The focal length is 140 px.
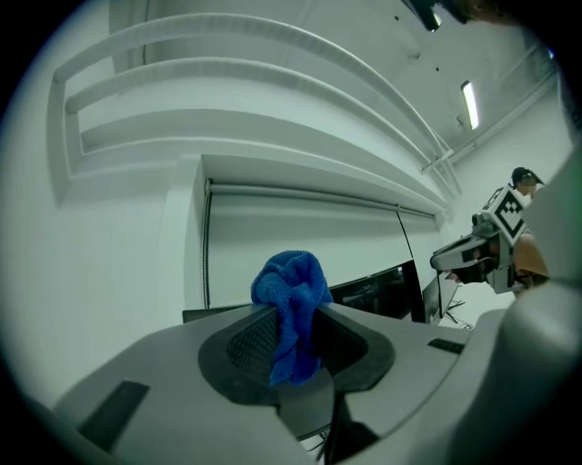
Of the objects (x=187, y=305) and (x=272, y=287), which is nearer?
(x=272, y=287)

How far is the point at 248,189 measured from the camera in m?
0.72

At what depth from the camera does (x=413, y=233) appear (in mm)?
1335

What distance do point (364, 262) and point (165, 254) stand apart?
104.6 centimetres

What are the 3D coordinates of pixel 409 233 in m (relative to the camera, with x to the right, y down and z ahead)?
(1.343, 0.001, 1.292)

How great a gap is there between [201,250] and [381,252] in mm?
1203

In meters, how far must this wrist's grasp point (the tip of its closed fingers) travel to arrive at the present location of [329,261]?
0.71

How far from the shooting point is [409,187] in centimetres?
129.7

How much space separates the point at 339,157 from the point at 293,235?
647 millimetres

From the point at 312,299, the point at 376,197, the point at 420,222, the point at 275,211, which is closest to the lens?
the point at 312,299

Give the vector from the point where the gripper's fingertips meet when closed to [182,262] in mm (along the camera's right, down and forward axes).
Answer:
(-335, 31, 232)

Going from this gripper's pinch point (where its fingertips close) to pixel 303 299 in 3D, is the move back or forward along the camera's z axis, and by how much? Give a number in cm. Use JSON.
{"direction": "back", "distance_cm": 2.0}

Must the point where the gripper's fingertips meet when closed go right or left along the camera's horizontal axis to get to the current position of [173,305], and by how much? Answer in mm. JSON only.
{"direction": "left", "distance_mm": 343}

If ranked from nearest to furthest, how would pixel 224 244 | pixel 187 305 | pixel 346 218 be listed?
pixel 187 305 → pixel 224 244 → pixel 346 218

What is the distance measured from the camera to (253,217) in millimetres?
709

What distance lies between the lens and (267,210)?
29.75 inches

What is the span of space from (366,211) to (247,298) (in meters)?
1.09

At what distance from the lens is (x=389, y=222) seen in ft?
3.88

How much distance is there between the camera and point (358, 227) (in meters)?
0.98

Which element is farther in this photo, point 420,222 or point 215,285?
point 420,222

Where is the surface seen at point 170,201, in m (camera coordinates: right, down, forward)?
(-0.427, -0.115, 0.382)

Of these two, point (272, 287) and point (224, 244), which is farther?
point (224, 244)

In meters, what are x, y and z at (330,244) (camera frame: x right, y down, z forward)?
(0.235, 0.068, 0.825)

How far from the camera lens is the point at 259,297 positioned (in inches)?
3.99

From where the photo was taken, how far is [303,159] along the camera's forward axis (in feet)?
2.29

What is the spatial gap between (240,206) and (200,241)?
0.896 ft

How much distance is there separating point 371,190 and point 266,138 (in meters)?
0.86
